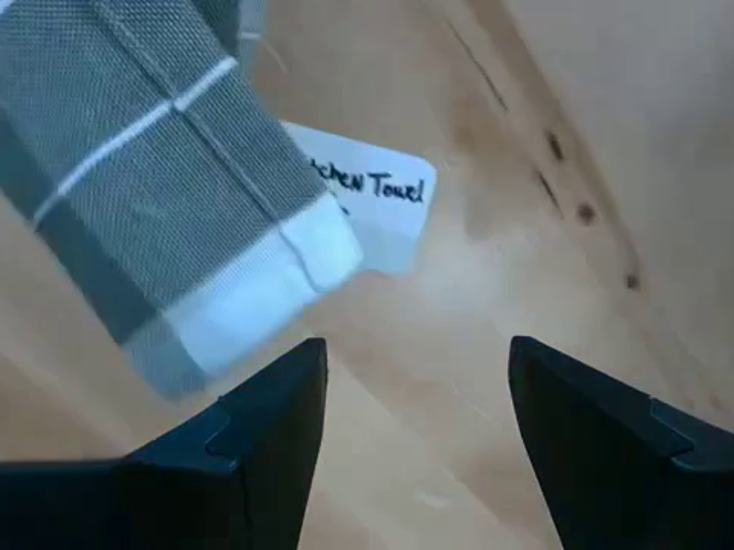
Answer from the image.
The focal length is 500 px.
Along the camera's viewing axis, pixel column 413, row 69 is 12 cm out.
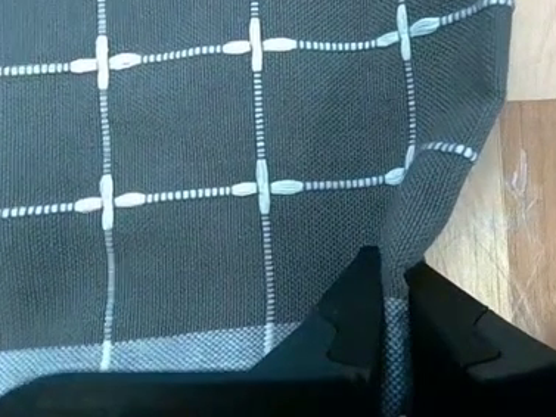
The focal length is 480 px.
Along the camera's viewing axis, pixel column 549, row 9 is 10 cm out.
